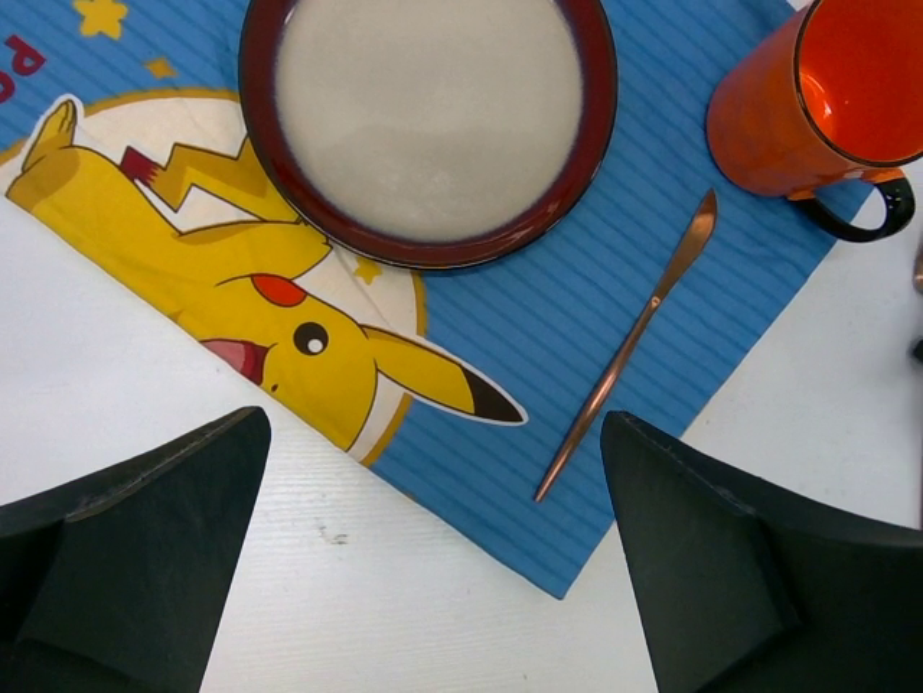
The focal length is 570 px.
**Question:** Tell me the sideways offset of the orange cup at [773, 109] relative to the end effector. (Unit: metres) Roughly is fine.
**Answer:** My estimate is 0.16 m right.

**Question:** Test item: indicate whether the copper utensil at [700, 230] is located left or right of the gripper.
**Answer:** Right, as far as I can tell.

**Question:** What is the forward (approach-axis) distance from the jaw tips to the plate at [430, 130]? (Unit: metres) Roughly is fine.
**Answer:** Close to 0.21 m.

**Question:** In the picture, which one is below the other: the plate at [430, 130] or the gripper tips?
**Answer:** The gripper tips appear below the plate at [430, 130] in the picture.

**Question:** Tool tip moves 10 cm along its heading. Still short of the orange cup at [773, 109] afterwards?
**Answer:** Yes

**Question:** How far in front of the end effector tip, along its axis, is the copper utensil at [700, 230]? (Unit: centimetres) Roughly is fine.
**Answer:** 19 cm ahead.

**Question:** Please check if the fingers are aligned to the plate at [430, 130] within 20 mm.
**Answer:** No

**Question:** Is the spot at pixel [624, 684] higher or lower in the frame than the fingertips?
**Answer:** The spot at pixel [624, 684] is lower in the frame.

